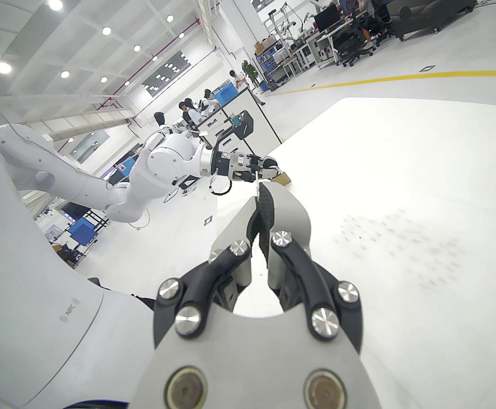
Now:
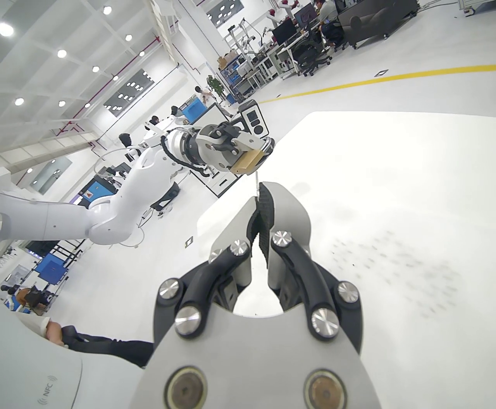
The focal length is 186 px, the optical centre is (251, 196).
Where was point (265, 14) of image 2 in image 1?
[309, 0]
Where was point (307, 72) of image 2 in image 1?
[346, 62]
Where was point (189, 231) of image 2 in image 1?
[209, 211]
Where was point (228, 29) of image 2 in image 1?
[269, 13]
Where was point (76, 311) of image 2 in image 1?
[101, 270]
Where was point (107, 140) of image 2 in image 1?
[142, 118]
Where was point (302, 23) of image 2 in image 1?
[347, 9]
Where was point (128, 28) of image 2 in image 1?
[170, 9]
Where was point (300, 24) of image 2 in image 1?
[344, 11]
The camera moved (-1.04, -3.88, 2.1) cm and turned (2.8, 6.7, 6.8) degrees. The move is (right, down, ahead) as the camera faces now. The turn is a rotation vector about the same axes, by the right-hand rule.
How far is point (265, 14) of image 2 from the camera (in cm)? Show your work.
Match in image 1: (309, 0)
Lens distortion: too large to triangulate
Depth ≈ 541.7 cm
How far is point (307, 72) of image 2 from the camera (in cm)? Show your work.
Match in image 1: (346, 62)
Lens distortion: too large to triangulate
Depth ≈ 415.1 cm
